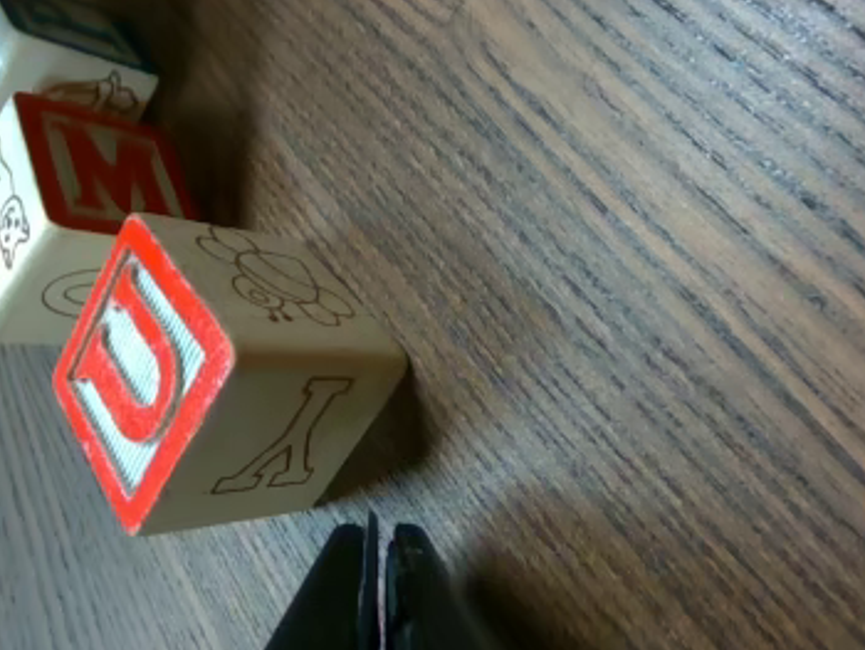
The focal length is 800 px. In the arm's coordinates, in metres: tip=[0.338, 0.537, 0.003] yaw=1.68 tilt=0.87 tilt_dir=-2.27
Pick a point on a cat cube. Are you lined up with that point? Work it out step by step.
Cat cube: pixel (231, 367)
Going straight down, the gripper lands at: (434, 547)
Error right in the image ≈ -0.006 m
Error up in the image ≈ 0.023 m
Image right, in the arm's axes = (cos(yaw), sin(yaw)) = (cos(1.68), sin(1.68)) = (-0.109, 0.994)
Image up, in the arm's axes = (-sin(yaw), cos(yaw)) = (-0.994, -0.109)
Move = error right × image right + error up × image up = -0.006 × (-0.109, 0.994) + 0.023 × (-0.994, -0.109) = (-0.022, -0.008) m
Target = tip + move = (0.338, 0.537) + (-0.022, -0.008) = (0.316, 0.529) m
Distance to move = √((-0.022)² + (-0.008)²) = 0.023 m
Lined up (within 0.02 m)? 0.023 ≥ 0.02, so no
